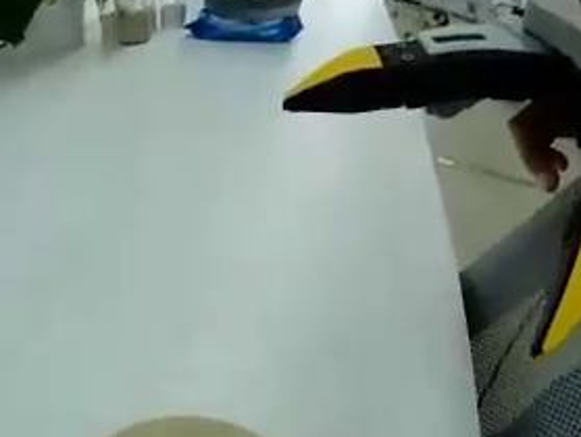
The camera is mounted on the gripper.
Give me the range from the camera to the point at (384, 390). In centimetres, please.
Roughly 22.7 centimetres from the viewpoint.

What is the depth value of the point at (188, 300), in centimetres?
The point at (188, 300) sits about 26.3 centimetres away.

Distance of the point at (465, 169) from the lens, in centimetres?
Somewhere near 210.9 centimetres.

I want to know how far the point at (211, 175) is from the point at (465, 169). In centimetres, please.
Roughly 199.3 centimetres in a straight line.

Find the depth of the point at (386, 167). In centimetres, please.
Roughly 40.2 centimetres.

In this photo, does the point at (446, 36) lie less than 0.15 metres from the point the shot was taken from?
no

